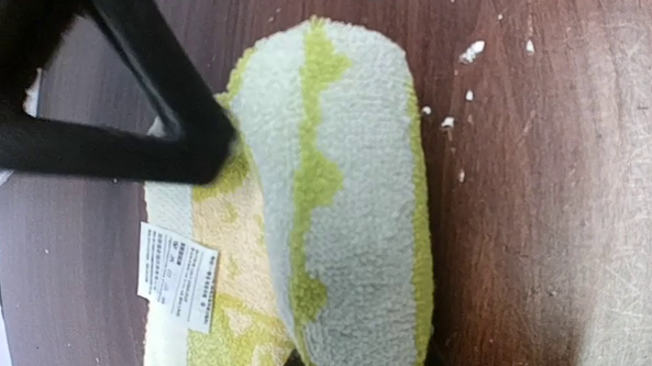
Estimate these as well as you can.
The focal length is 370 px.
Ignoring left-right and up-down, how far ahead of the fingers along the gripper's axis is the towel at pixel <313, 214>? about 0.6 centimeters
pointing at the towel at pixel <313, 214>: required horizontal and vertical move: left: 1.2 centimeters and up: 4.1 centimeters
